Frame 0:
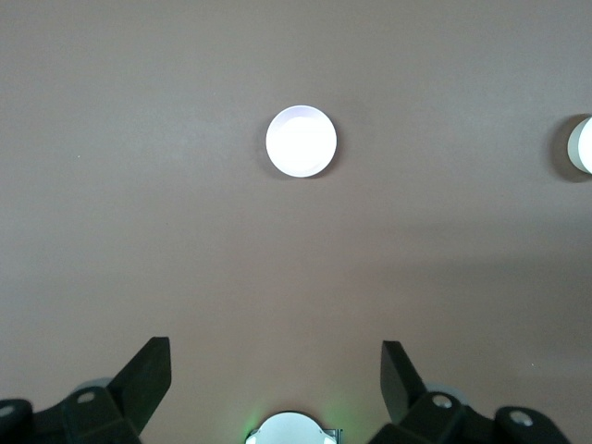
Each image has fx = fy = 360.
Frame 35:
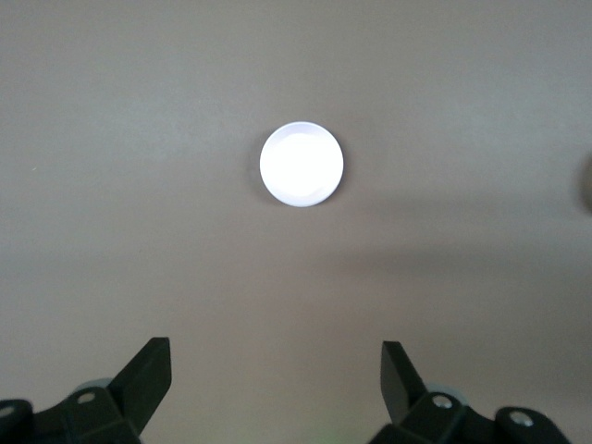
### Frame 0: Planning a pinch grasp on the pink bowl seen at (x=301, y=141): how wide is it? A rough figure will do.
The pink bowl seen at (x=301, y=141) is approximately 5 inches in width.

